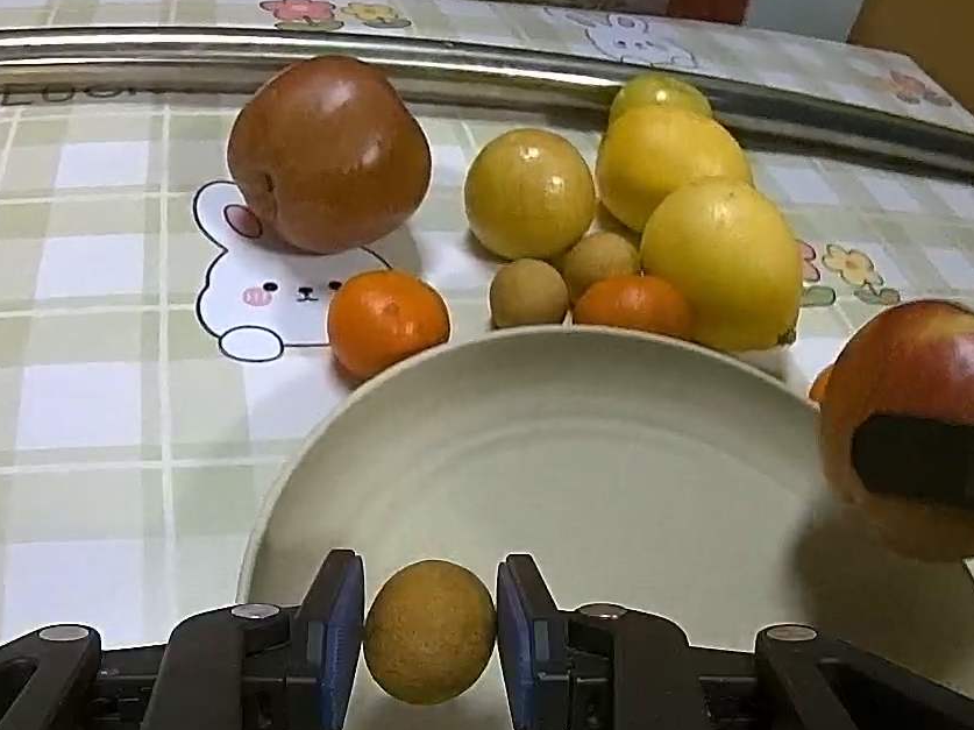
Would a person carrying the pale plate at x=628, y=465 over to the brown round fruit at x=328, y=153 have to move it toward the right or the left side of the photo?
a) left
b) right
a
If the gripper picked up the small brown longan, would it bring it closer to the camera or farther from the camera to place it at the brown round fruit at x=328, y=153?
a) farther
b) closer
a
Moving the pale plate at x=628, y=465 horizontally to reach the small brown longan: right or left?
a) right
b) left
b
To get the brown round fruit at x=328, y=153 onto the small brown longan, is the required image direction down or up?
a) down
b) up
a
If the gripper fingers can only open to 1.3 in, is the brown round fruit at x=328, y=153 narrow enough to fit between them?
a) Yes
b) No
b
